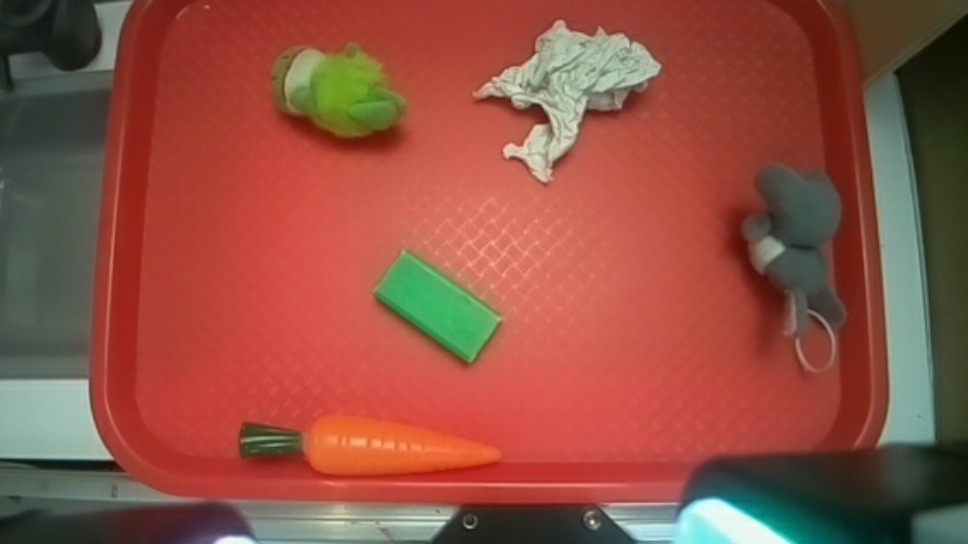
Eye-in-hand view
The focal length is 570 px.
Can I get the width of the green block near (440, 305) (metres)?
0.029 m.
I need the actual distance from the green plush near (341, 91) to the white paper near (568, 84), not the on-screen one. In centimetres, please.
11.3 cm.
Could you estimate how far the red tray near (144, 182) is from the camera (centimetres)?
30.0 cm.
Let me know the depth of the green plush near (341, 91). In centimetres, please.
27.1 cm.
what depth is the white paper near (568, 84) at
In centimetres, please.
28.2 cm.
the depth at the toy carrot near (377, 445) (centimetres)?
27.6 cm.
